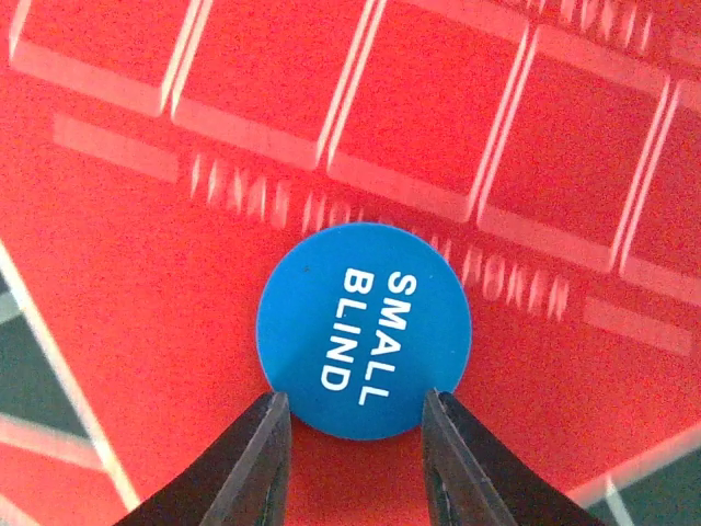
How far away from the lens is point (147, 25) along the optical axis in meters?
0.10

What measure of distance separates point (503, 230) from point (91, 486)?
111mm

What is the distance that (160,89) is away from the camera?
0.10 m

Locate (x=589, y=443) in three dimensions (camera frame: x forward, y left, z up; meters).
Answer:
(0.102, -0.058, -0.043)

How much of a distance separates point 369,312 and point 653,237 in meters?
0.07

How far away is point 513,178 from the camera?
0.10 metres

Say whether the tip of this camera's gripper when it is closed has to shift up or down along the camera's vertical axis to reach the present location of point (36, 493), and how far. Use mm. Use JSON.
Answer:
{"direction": "down", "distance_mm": 17}

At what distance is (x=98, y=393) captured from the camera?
0.312 feet

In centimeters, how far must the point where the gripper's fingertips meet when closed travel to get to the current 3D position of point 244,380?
2.6

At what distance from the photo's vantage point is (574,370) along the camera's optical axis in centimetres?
10.1

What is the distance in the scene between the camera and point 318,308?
9.0 cm

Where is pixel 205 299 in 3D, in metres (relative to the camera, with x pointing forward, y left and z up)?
(0.096, 0.032, -0.008)

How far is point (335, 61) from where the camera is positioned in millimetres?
97

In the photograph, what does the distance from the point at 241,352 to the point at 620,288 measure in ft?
0.30

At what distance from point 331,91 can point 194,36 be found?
0.03 metres

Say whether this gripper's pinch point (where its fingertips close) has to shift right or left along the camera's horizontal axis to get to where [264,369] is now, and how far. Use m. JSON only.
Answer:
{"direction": "left", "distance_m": 0.019}

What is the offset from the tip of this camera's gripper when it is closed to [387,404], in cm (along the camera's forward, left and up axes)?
(-0.4, -0.7, 0.4)

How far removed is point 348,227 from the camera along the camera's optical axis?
0.09 meters

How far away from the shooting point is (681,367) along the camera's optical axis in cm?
10.3

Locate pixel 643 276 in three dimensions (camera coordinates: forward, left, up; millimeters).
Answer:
(102, -71, -3)

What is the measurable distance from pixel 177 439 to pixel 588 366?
98mm
